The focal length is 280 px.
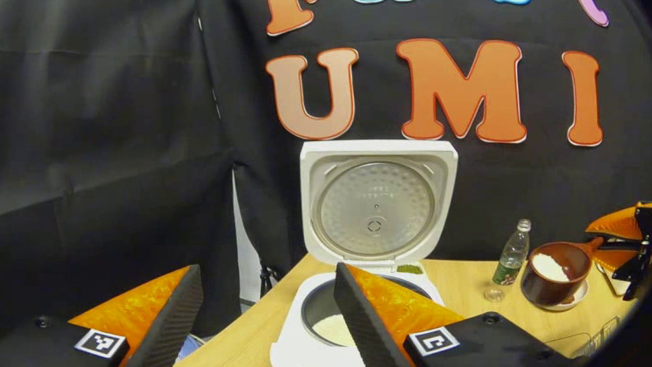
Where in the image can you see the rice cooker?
(345,355)

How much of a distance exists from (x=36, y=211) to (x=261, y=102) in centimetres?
85.8

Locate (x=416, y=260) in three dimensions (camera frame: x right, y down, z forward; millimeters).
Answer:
(168, 157, 474)

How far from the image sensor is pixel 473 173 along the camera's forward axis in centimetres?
70.6

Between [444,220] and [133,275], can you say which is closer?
[444,220]

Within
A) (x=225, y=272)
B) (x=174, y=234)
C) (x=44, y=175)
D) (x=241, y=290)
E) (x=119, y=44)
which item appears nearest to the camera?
(x=44, y=175)

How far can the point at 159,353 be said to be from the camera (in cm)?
7.0

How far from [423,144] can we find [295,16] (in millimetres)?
721

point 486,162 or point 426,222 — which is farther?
point 486,162

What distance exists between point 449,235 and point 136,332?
0.854m

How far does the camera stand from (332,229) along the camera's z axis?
472 mm

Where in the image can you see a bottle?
[512, 254]

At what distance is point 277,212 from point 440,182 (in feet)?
2.761

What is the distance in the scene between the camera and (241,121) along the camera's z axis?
1.011 metres

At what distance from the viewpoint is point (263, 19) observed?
32.63 inches

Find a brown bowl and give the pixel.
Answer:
(555, 274)

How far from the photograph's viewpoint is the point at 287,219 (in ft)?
3.803

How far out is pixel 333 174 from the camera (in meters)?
0.424

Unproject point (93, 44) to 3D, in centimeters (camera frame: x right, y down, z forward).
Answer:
(-59.5, -41.7, 45.5)

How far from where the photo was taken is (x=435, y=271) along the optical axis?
71.4 cm
